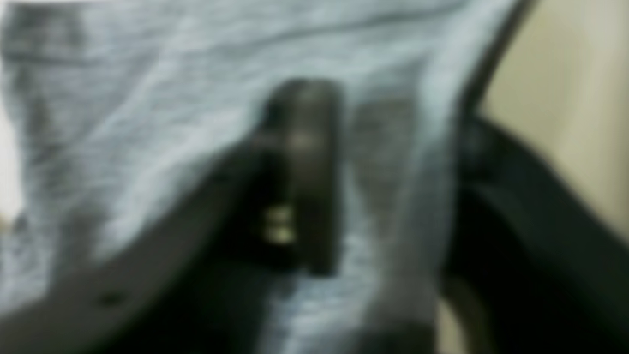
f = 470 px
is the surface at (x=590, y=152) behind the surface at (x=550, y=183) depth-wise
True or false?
true
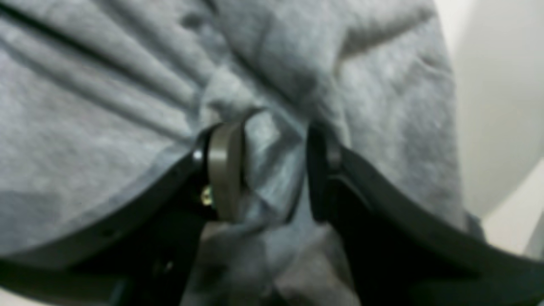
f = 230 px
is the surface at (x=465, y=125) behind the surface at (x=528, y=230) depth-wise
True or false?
false
